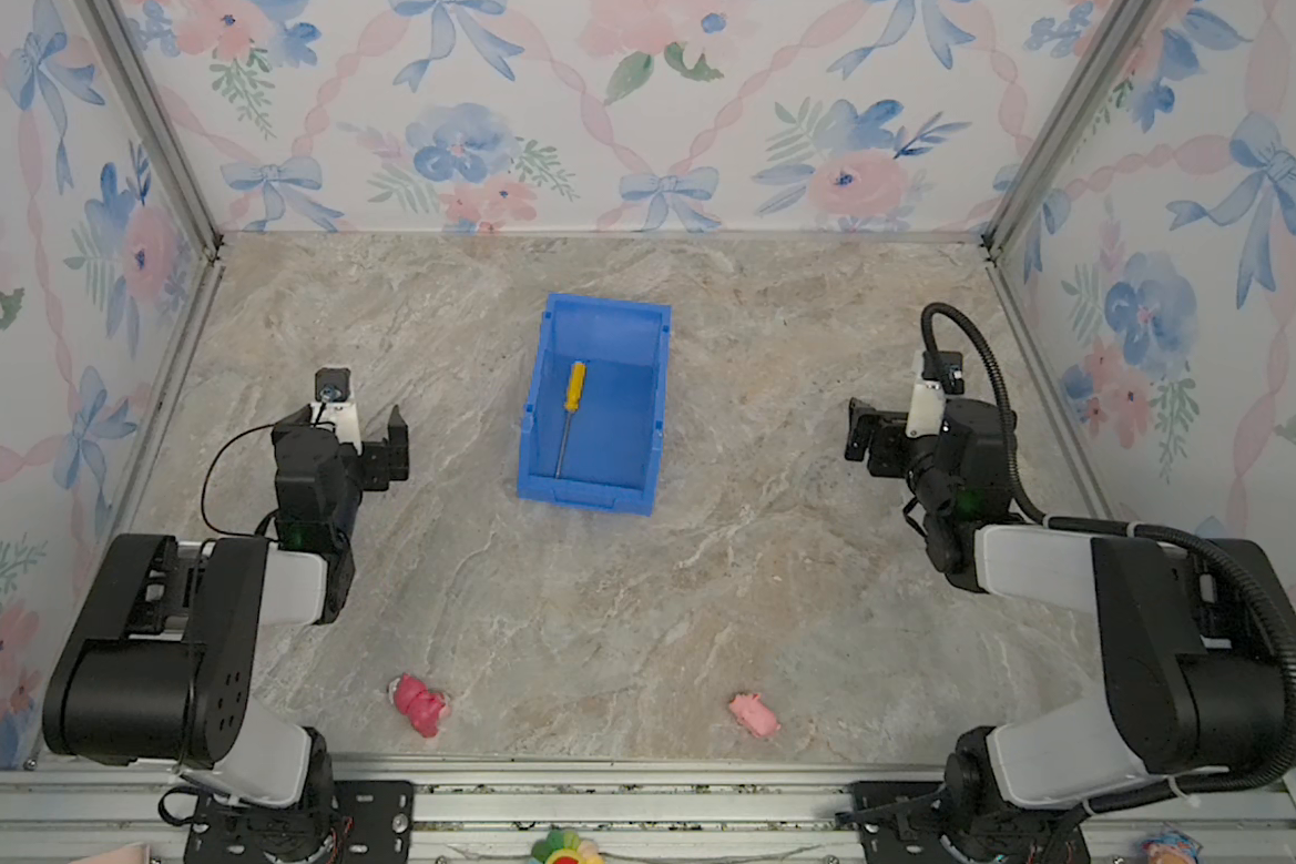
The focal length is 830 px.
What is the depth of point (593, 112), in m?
1.096
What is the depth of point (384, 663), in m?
0.850
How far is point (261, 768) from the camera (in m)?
0.588
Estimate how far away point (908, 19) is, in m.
0.992
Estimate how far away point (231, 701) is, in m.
0.477
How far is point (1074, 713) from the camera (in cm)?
56.4
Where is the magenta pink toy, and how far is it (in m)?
(426, 710), 0.791 m
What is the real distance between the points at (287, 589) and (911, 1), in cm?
92.5
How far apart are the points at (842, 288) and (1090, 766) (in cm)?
70.5
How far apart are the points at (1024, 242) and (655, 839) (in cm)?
95.1
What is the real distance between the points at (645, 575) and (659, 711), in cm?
13.9
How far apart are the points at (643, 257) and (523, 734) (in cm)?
65.6
